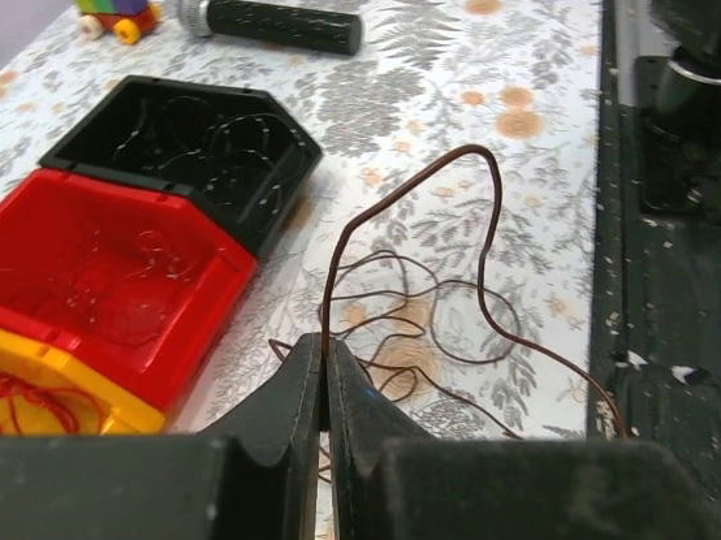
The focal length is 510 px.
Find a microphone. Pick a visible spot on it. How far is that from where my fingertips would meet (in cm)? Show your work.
Where the fingertips would meet: at (324, 349), depth ≈ 14.9 cm
Microphone: at (204, 14), depth ≈ 58.5 cm
Forward = object depth - fingertip depth = 58.5 - 14.9 = 43.6 cm
Right of the fingertips ≈ -14.3 cm
Down from the fingertips ≈ -33.3 cm
Distance = sqrt(forward^2 + right^2 + down^2) = sqrt(43.6^2 + (-14.3)^2 + (-33.3)^2) = 56.7 cm
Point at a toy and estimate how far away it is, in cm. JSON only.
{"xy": [115, 5], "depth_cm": 61.8}
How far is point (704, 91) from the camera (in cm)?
36.6
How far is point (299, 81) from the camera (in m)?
0.537
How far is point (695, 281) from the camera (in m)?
0.339
